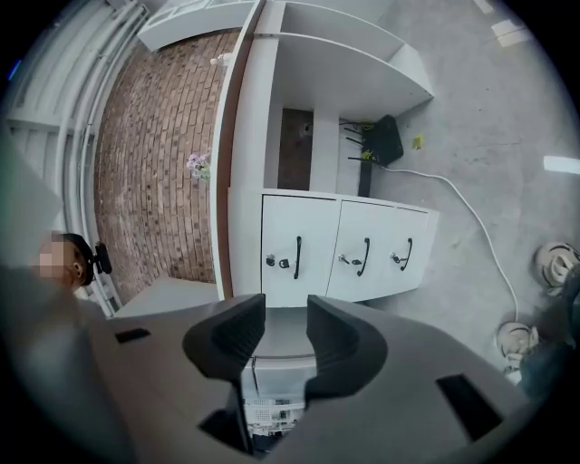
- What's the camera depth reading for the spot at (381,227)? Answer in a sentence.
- In this image, the depth of the spot at (381,227) is roughly 34.4 centimetres.
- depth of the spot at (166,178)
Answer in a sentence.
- The camera's distance to the spot at (166,178) comes out to 72.6 centimetres.
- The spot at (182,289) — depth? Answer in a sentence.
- The depth of the spot at (182,289) is 73.6 centimetres.
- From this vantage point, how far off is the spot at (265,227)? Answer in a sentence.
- The distance between the lens and the spot at (265,227) is 31.0 centimetres.
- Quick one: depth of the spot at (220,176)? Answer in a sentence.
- The spot at (220,176) is at a depth of 23.7 centimetres.
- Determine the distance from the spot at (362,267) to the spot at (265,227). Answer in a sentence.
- The spot at (362,267) and the spot at (265,227) sit about 29.7 centimetres from each other.
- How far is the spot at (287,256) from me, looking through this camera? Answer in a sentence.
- Measured from the camera, the spot at (287,256) is 33.0 centimetres away.
